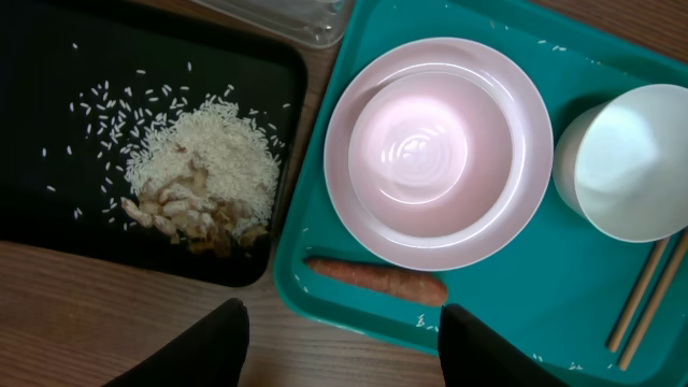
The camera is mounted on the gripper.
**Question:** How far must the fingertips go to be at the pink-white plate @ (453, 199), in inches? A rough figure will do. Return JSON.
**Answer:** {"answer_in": 9}

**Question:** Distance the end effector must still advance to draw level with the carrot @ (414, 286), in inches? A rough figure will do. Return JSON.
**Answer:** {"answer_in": 6}

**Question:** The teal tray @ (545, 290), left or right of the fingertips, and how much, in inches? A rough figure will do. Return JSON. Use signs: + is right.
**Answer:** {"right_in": 7}

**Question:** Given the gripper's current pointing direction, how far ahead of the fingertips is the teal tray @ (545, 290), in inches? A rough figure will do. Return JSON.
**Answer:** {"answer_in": 7}

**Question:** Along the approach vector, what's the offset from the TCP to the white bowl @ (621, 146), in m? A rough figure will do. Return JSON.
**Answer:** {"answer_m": 0.22}

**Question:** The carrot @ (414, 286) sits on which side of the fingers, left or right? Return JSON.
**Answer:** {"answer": "right"}

